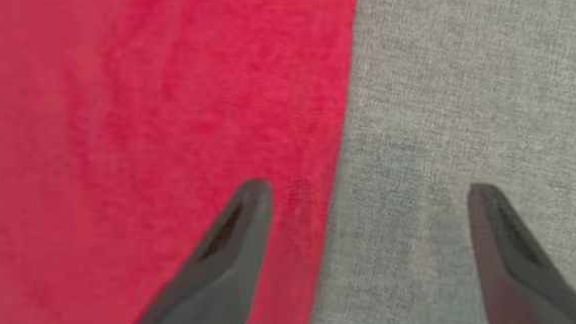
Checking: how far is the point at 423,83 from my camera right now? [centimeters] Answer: roughly 17.3 centimeters
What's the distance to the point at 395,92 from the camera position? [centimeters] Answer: roughly 17.4 centimeters
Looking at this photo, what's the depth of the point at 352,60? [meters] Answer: roughly 0.177 meters
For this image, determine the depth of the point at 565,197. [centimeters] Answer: roughly 16.3 centimeters
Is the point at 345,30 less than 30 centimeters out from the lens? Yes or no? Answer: yes
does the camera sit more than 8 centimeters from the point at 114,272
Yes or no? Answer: yes
